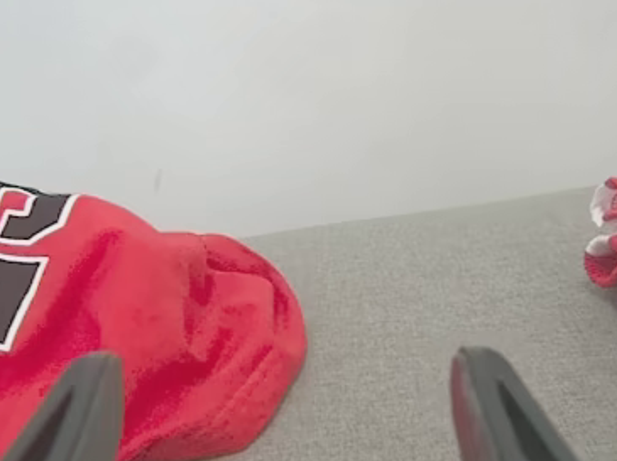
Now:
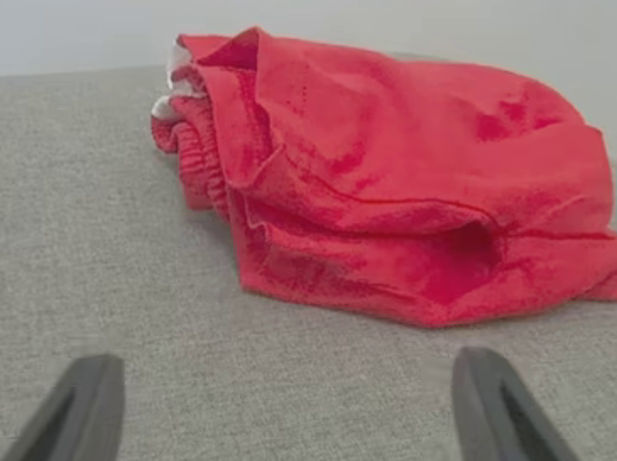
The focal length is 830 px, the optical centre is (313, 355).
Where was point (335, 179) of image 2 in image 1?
out of view
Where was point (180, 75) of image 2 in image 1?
[614, 215]
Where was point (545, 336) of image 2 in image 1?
out of view
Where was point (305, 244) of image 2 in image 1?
out of view
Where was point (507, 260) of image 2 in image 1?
out of view
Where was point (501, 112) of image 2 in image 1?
out of view
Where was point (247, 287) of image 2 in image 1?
out of view
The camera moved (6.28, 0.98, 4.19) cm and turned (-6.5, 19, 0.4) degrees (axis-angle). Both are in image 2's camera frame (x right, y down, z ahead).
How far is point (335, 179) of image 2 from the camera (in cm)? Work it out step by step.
Same point in image 1: out of view, so can't triangulate
Depth by eye ≈ 26.9 cm
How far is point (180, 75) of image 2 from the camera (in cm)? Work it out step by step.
Same point in image 1: (614, 215)
Lens distortion: small
Without the rotation = (614, 215) rotated by (6.5, -19, -0.4) degrees = (329, 126)
Disparity in x = 329 - 180 = 149 px
Pixels from centre = 329 - 313 = 16 px
Depth = (focal length · move right - pixels from centre · move ahead) / disparity = (830 · 6.28 - 16 · 4.19) / 149 = (5212.4 - 67.04) / 149 = 5145.36 / 149 = 34.5 cm
